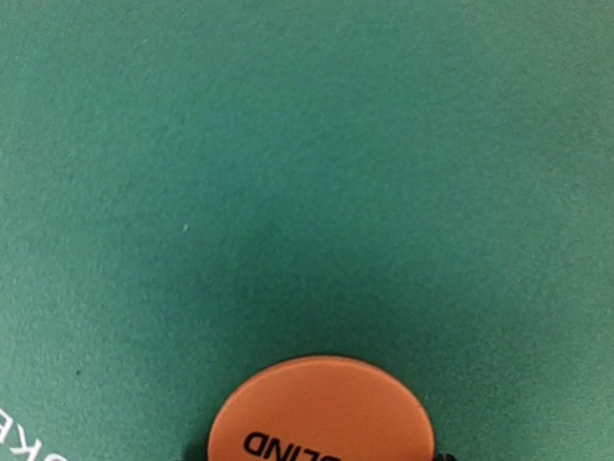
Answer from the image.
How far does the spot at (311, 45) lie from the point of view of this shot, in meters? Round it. It's 0.08 m away.
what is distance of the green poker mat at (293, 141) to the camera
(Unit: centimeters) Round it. Around 8 cm.
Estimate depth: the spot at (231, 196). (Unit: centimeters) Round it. Looks like 8 cm.
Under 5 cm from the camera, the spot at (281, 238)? no
